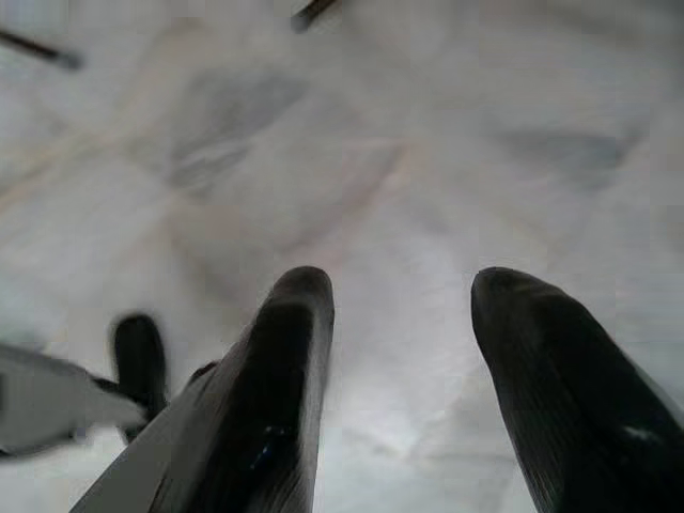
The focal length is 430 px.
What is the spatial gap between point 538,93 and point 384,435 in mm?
676

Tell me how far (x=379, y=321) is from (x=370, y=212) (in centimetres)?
16.1

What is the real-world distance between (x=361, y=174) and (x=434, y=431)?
0.385m

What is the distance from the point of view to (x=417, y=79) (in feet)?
2.498

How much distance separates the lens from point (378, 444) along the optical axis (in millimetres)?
602

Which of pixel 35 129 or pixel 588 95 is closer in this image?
pixel 35 129

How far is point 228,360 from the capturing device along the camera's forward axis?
0.213ft

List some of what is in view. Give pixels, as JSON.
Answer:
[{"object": "marble floor", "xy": [428, 128]}]

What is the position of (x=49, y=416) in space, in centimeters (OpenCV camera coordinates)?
(-24.1, 13.2, 35.2)

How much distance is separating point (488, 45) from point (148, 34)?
2.057 feet

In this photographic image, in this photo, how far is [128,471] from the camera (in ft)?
0.359

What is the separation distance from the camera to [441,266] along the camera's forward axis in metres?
0.627

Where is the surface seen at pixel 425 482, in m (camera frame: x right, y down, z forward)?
(0.114, 0.314, 0.592)

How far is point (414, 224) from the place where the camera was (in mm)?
640

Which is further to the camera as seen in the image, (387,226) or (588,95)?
(588,95)

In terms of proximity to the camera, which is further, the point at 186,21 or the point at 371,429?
the point at 186,21

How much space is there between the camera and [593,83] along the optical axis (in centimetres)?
82.9

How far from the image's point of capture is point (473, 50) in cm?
80.8
